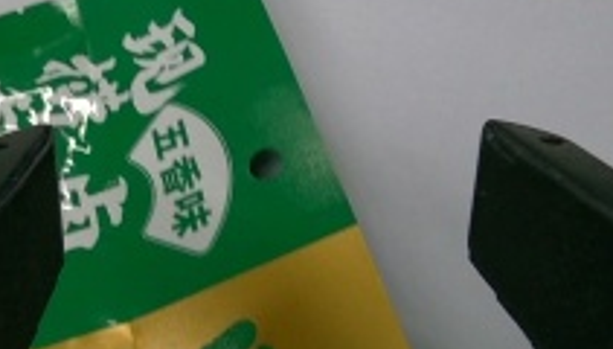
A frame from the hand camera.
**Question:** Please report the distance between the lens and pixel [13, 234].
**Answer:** 3.0in

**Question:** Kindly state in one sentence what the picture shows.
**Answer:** The picture shows a robot gripper's two dark fingers over a pale surface on which a green and yellow package with Chinese writing is lying.

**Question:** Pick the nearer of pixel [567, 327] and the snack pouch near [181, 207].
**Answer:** Pixel [567, 327]

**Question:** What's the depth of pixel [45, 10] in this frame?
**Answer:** 6.9in

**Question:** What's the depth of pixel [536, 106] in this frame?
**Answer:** 6.6in

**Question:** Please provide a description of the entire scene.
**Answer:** A green and yellow package printed with Chinese characters lies on a plain, pale grey surface. It extends beyond the edges of the view on the left and at the bottom. Two dark gripper fingers are visible at the left and right sides of the image.

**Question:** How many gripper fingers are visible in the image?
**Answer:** Two fingers.

